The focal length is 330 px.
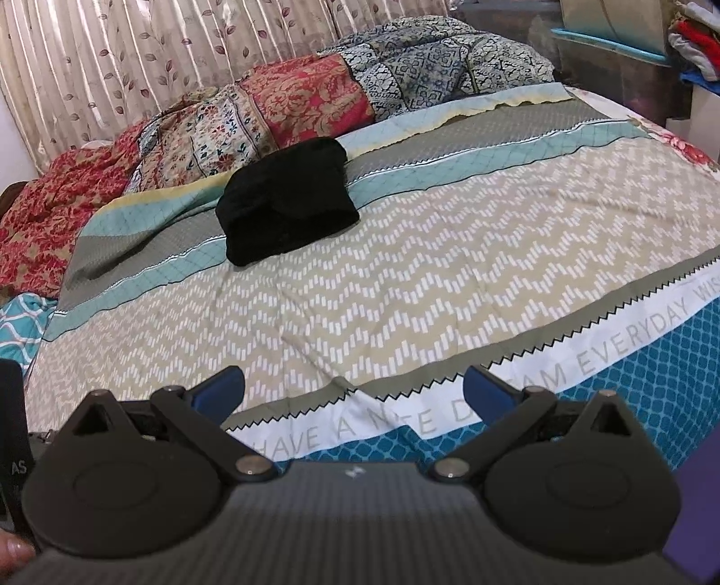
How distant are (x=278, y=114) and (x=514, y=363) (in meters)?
0.62

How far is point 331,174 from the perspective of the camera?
43.6 cm

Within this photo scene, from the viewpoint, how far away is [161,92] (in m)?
0.95

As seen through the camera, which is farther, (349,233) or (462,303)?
(349,233)

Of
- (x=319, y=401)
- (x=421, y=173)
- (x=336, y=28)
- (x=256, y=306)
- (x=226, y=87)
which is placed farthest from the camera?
(x=336, y=28)

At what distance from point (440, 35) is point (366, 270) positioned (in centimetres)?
71.3

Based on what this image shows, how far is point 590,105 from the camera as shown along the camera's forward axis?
0.49 metres

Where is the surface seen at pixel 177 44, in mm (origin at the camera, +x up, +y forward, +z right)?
(902, 850, -646)

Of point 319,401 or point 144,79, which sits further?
point 144,79

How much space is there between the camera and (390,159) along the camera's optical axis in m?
0.52

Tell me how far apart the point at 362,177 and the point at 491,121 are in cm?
28.1

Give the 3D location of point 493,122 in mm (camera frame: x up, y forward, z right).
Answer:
(312, 525, 254)

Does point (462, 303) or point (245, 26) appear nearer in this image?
point (462, 303)

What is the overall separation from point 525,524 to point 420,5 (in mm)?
1505

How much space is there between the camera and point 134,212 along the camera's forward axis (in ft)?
2.10

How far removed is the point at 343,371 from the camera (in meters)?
0.28

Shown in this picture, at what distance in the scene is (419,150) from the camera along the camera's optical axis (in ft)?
1.69

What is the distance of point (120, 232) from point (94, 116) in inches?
31.80

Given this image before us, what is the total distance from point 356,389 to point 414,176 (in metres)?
0.34

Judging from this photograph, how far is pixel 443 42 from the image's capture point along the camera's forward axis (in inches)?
24.74

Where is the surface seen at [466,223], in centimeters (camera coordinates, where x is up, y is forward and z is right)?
(7.7, 35.7, 12.4)

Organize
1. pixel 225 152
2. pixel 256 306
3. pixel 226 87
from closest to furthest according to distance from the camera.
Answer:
pixel 256 306
pixel 225 152
pixel 226 87

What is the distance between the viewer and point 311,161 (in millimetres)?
453
